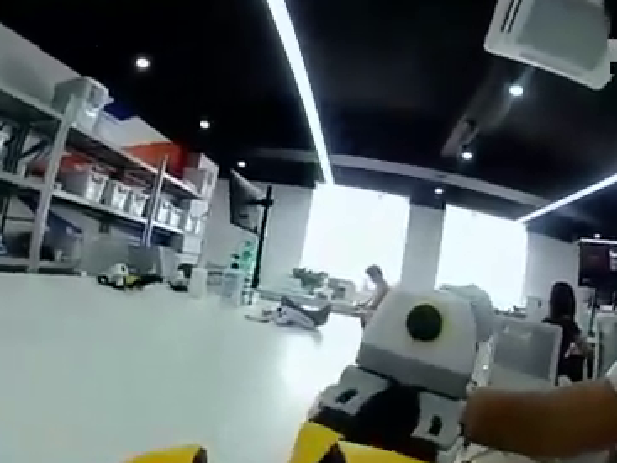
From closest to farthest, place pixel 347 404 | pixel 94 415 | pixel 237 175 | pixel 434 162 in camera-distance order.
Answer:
1. pixel 347 404
2. pixel 94 415
3. pixel 237 175
4. pixel 434 162

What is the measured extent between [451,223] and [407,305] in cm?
595.9

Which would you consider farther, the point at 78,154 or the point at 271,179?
the point at 271,179

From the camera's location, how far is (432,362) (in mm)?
191

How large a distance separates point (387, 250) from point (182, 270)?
454.6 centimetres

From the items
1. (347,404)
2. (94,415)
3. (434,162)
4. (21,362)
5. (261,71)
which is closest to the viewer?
(347,404)

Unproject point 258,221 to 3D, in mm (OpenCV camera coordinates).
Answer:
(-332, -69, 2345)

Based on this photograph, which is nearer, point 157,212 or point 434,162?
point 157,212

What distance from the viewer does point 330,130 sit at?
15.635 ft

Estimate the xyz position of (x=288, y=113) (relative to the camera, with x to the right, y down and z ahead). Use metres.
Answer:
(-0.223, -1.495, 4.327)

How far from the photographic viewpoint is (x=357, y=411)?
0.167m

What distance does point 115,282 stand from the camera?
3.607 feet

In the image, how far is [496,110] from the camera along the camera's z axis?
326.6 centimetres

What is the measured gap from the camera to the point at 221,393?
35.6 centimetres

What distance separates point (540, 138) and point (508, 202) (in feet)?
7.047

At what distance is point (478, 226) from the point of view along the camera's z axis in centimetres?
559.3

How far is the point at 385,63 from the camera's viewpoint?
3061 millimetres

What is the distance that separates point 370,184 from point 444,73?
300.4 cm

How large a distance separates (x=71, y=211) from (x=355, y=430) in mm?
3665

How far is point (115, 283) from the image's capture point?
110.2 cm

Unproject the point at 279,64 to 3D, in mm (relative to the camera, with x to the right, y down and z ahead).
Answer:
(-236, -1664, 3253)

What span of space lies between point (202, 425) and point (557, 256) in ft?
22.496

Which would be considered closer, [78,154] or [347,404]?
[347,404]
